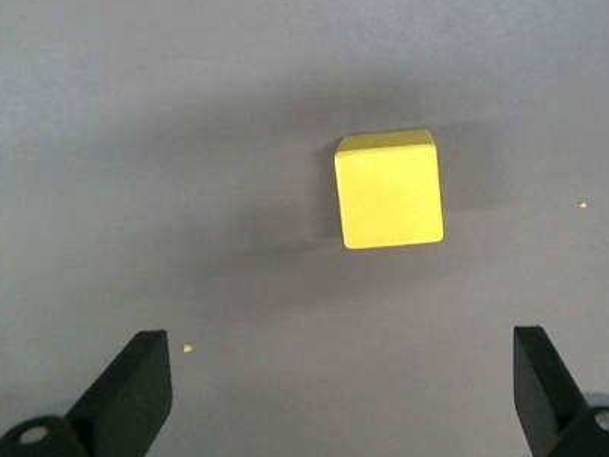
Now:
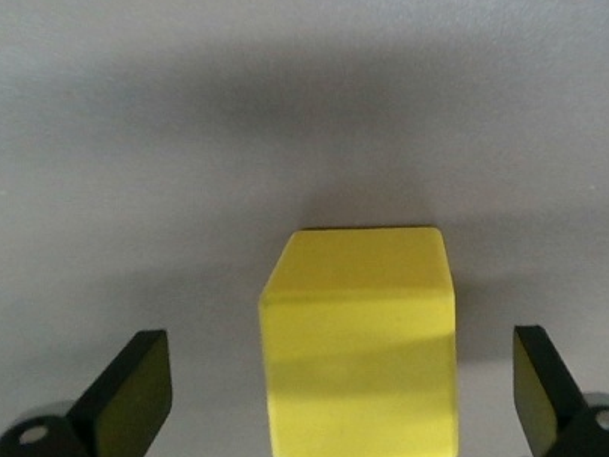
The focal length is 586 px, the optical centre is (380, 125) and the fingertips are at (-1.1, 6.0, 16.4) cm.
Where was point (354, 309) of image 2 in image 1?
[384, 157]
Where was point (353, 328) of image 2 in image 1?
[384, 167]
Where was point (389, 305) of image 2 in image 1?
[402, 153]
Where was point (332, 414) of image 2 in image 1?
[375, 216]
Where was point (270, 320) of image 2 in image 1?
[341, 165]
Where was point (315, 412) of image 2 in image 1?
[366, 216]
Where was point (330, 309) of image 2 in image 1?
[372, 157]
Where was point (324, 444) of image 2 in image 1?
[372, 233]
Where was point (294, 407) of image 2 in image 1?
[355, 215]
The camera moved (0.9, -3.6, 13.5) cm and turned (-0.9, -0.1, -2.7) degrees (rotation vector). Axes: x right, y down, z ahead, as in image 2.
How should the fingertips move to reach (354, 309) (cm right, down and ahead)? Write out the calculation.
In image 1: (384, 157)
Lens distortion: small
With the camera's turn undone = (384, 157) rotated by (0.9, 0.1, 2.7) degrees = (384, 148)
Disparity in y = 148 − 309 = -161 px
Pixels from centre = 148 − 125 = 23 px
Depth = (focal length × move down − pixels from centre × move ahead) ÷ disparity = (586 × (-3.6) − 23 × 13.5) ÷ (-161) = (-2109.6 − 310.5) ÷ (-161) = -2420.1 ÷ (-161) = 15.0 cm
Right of the camera = (x − centre x) × depth ÷ focal length = (354 − 380) × 15.0 ÷ 586 = -0.7 cm
Down from the camera = (y − centre y) × depth ÷ focal length = (309 − 125) × 15.0 ÷ 586 = 4.7 cm
From the fingertips = (right, down, depth) − fingertips = (-0.7, 4.7, 15.0) − (-1.1, 6.0, 16.4) = (0.4, -1.3, -1.4) cm
Would the fingertips close on that exact spot? maybe
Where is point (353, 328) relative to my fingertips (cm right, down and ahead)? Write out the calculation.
In image 1: (384, 167)
Lens distortion: small
With the camera's turn undone = (384, 167) rotated by (0.9, 0.1, 2.7) degrees = (383, 158)
Disparity in y = 158 − 328 = -170 px
Pixels from centre = 158 − 125 = 33 px
Depth = (focal length × move down − pixels from centre × move ahead) ÷ disparity = (586 × (-3.6) − 33 × 13.5) ÷ (-170) = (-2109.6 − 445.5) ÷ (-170) = -2555.1 ÷ (-170) = 15.0 cm
Right of the camera = (x − centre x) × depth ÷ focal length = (353 − 380) × 15.0 ÷ 586 = -0.7 cm
Down from the camera = (y − centre y) × depth ÷ focal length = (328 − 125) × 15.0 ÷ 586 = 5.2 cm
From the fingertips = (right, down, depth) − fingertips = (-0.7, 5.2, 15.0) − (-1.1, 6.0, 16.4) = (0.4, -0.8, -1.4) cm
Would the fingertips close on that exact spot? yes
